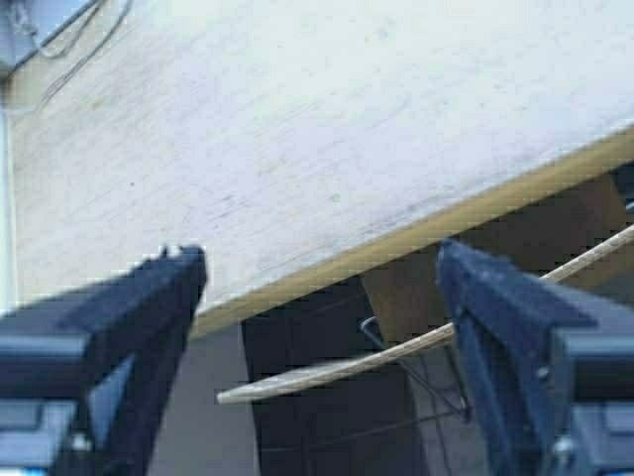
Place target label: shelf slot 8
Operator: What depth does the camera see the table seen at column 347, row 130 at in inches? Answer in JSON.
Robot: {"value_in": 25.3}
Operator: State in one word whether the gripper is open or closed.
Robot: Open
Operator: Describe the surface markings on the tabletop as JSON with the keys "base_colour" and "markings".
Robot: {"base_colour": "whitish", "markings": "faint streaks and scuffs with a few small specks"}
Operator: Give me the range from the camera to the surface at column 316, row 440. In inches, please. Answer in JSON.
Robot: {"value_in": 52.6}
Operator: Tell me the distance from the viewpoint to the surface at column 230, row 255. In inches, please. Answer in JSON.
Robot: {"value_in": 26.8}
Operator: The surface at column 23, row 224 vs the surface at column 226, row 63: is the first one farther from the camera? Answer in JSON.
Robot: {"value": true}
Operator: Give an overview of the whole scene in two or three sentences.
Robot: A pale tabletop with a light wooden edge fills the upper part of the view, with some cables near the top left corner. Two dark gripper fingers reach in from the lower left and lower right. Below the table edge there is a dark and grey floor, a thin curved light-coloured piece and a brown panel.
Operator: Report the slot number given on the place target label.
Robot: The label gives shelf slot 8.
